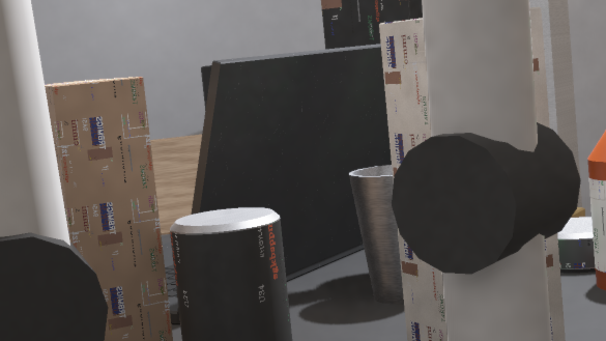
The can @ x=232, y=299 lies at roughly 669 mm from the camera.
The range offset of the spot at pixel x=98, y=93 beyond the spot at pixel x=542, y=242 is 136 mm.
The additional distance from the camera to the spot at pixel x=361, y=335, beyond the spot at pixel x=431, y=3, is 255 mm.
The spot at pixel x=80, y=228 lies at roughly 679 mm from the camera.
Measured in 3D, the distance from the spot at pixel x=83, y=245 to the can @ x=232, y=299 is 104 mm.
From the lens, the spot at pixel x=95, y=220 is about 684 mm away.
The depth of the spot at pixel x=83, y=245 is 681 mm.
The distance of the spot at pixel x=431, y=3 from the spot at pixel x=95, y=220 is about 280 mm.
